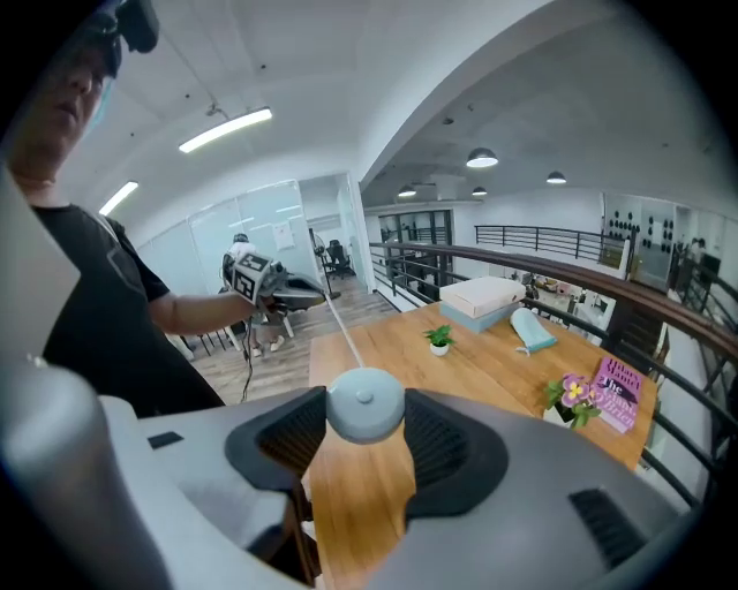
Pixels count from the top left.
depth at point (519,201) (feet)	14
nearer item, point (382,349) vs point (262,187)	point (382,349)
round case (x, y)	(366,405)
